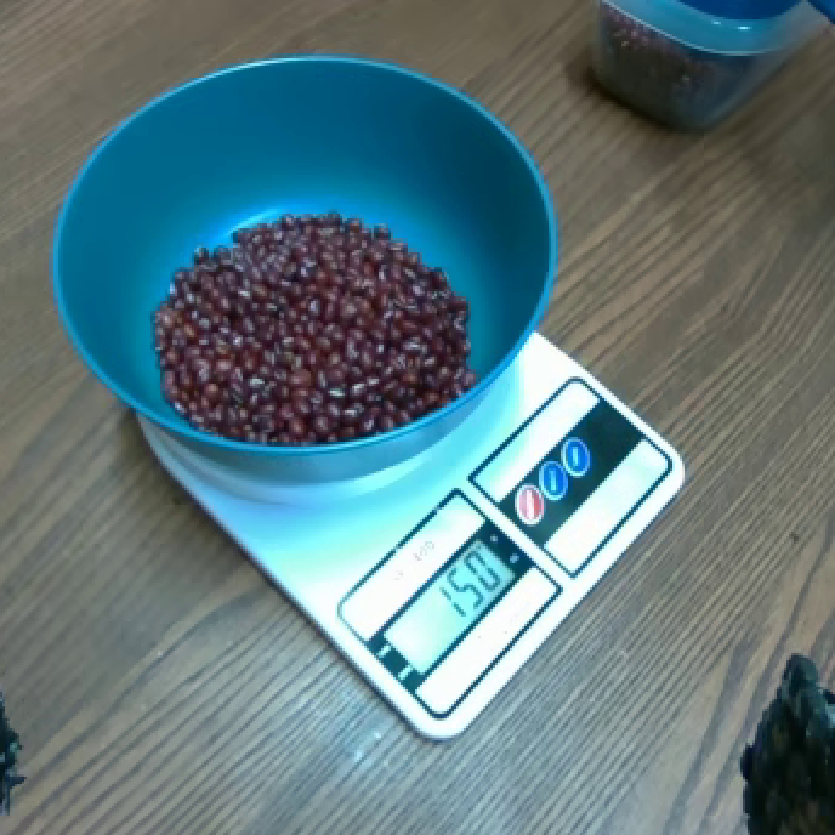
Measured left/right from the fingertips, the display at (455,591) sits 22 millimetres to the right.
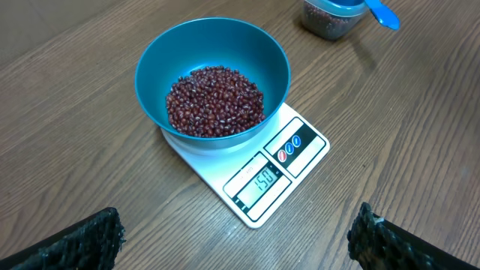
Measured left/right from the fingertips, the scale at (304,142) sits 83 millimetres to the right.
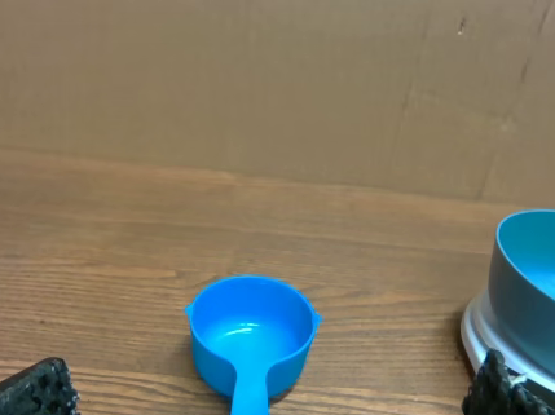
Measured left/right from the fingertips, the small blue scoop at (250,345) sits 22 millimetres to the left.
